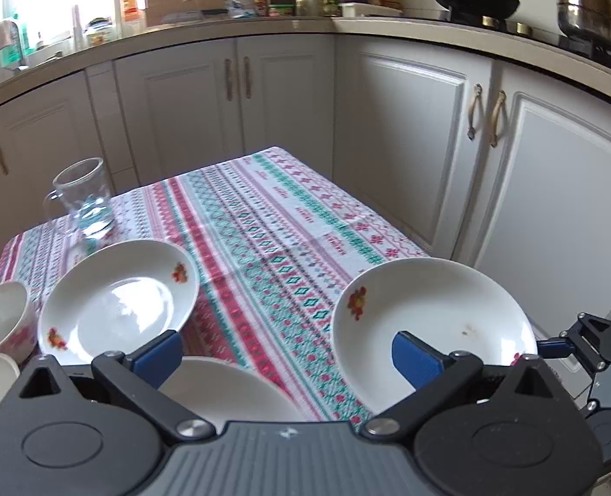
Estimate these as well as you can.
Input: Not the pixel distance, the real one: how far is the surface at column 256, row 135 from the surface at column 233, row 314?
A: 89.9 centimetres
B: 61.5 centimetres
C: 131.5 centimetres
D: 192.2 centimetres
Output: A
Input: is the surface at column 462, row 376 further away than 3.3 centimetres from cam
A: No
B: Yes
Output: B
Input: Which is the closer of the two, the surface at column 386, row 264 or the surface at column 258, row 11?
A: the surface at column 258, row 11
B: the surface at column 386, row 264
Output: B
